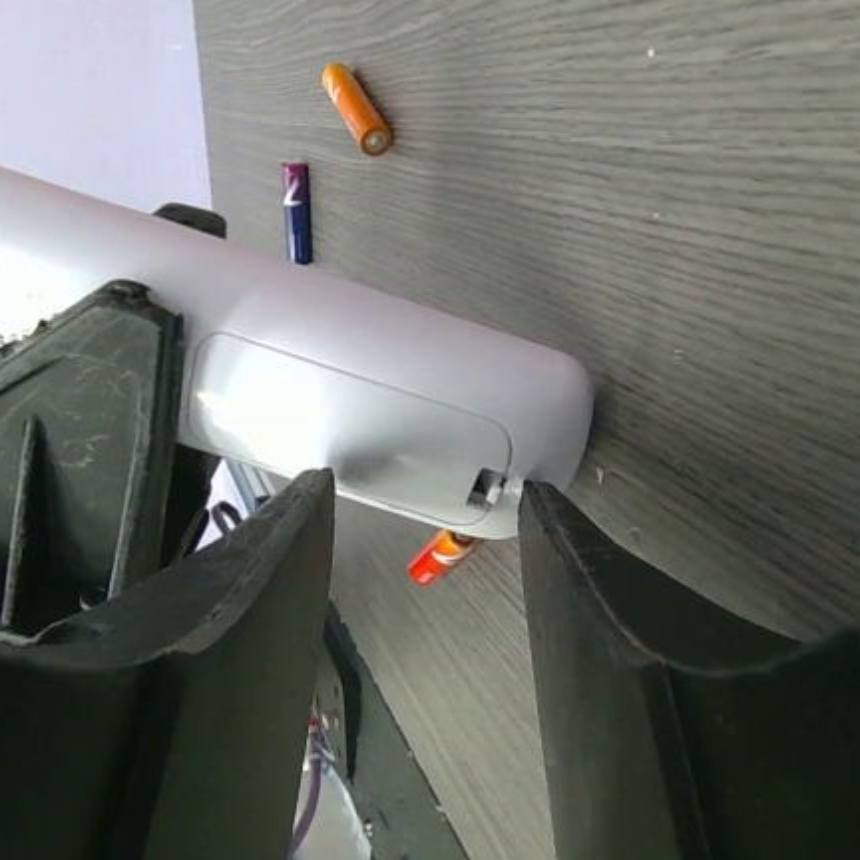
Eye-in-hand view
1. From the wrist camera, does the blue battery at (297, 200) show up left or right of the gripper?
left
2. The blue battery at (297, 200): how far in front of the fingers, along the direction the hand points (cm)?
18.6 cm
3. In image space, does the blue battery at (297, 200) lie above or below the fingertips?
above
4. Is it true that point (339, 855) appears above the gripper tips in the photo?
no
